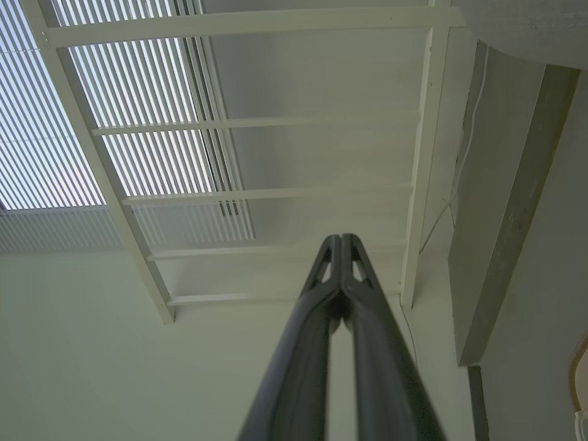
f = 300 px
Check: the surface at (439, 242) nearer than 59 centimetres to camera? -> No.
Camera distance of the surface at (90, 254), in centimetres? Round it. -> Approx. 118 centimetres.
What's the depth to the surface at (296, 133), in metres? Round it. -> Approx. 0.97 metres.
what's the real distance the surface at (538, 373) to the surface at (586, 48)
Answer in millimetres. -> Approx. 767 millimetres.
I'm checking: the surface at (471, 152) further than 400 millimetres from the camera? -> Yes.
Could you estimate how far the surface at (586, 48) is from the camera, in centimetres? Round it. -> Approx. 17 centimetres.
